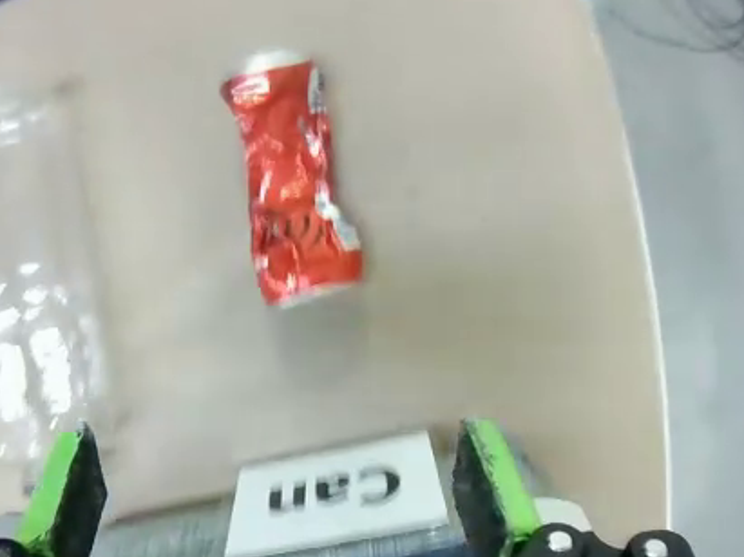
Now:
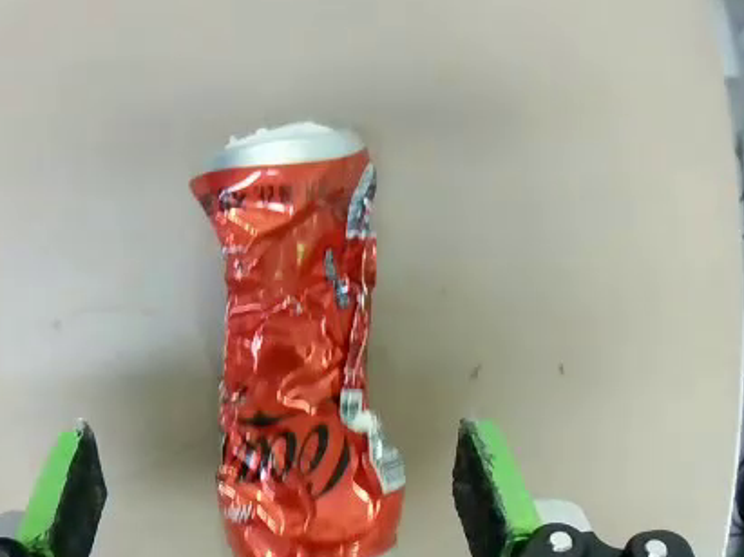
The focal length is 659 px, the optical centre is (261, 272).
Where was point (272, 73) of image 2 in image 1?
[270, 33]
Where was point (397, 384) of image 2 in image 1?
[366, 205]
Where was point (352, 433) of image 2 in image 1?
[323, 219]
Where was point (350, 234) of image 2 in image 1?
[311, 110]
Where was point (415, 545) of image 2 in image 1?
[394, 314]
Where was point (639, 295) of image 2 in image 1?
[531, 138]
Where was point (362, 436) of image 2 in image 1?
[330, 218]
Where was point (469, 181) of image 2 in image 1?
[397, 79]
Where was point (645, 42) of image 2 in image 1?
out of view
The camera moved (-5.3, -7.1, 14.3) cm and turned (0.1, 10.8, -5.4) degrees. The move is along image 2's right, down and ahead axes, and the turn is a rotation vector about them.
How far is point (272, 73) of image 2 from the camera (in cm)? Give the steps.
Match in image 1: (270, 33)
Lens distortion: too large to triangulate
Estimated depth: about 21.2 cm
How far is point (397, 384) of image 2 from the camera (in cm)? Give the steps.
Match in image 1: (366, 205)
Lens distortion: small
Corrected for the turn = (366, 205) rotated by (-0.1, -10.8, 5.4) degrees = (247, 211)
Shift in y = 211 - 384 = -173 px
Pixels from centre = 211 - 272 = -61 px
Depth = (focal length * move down - pixels from centre * move ahead) / shift = (659 * (-7.1) - (-61) * 14.3) / (-173) = (-4678.9 - (-872.3)) / (-173) = -3806.6 / (-173) = 22.0 cm
